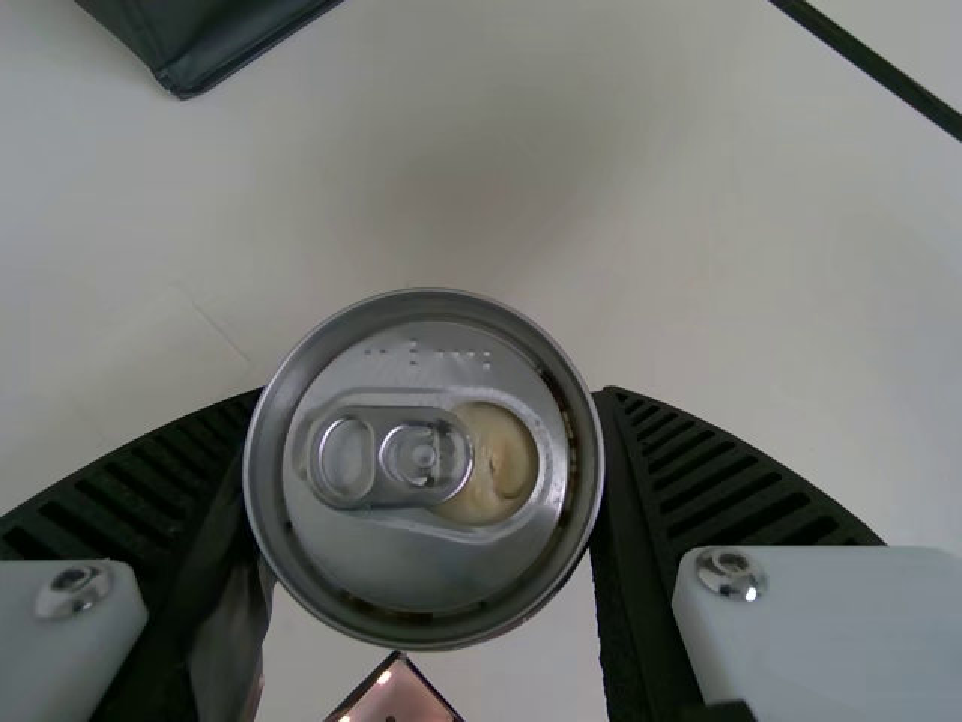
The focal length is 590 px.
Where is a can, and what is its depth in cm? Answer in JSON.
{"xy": [426, 458], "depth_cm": 9.2}
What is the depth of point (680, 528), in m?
0.08
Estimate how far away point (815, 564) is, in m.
0.07
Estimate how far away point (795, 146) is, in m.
0.30
